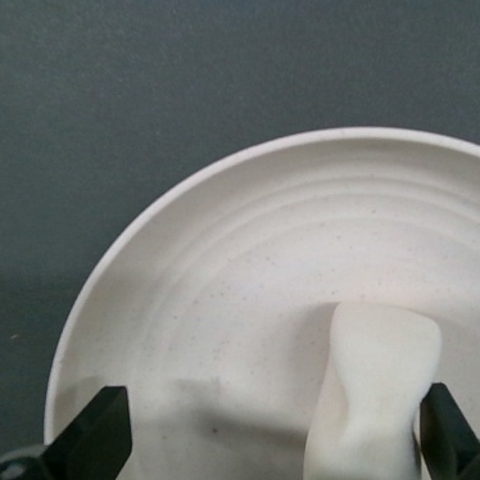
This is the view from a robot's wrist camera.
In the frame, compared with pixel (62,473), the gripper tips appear higher.
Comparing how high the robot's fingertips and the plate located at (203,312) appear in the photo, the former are lower.
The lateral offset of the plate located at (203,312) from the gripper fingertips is 2.6 cm to the left.
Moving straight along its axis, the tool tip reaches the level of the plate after 1.2 cm.
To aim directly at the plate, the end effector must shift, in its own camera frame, up.
